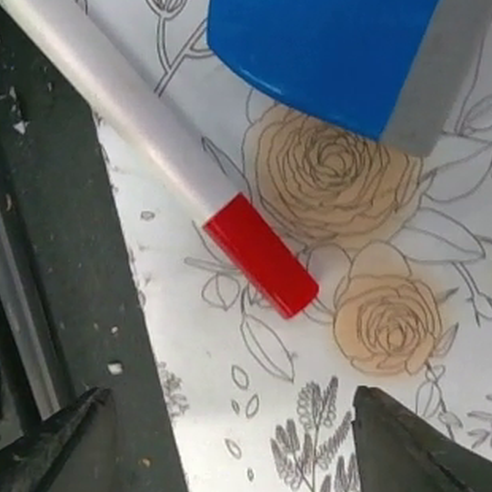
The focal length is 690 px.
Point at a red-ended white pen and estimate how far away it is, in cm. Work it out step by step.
Location: (40, 11)
Endpoints: (113, 126), (151, 92)
Size in pixels = sqrt((151 - 113)**2 + (126 - 92)**2) = 51 px
Actual size ~ 1.2 cm
Depth = focal length * actual size / size in pixels = 690 * 1.2 / 51 = 16.2 cm
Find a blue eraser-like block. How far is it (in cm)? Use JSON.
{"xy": [349, 16], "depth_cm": 12.8}
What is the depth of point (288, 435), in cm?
18.4
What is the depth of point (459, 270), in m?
0.161
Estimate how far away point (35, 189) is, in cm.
19.0
